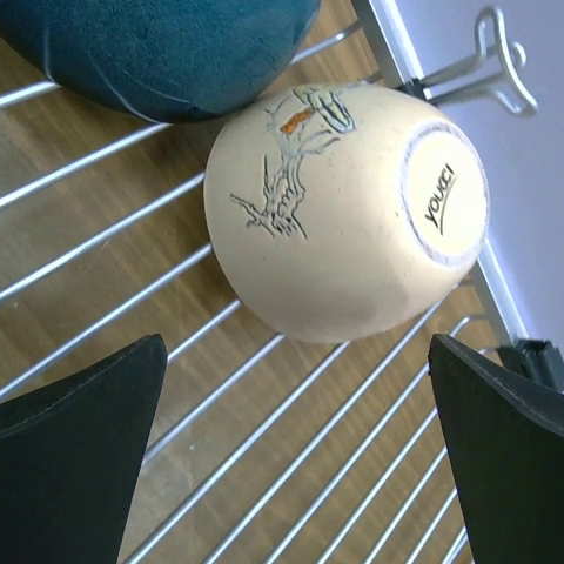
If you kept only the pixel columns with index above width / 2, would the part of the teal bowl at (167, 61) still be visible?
no

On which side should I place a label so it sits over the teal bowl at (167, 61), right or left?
left

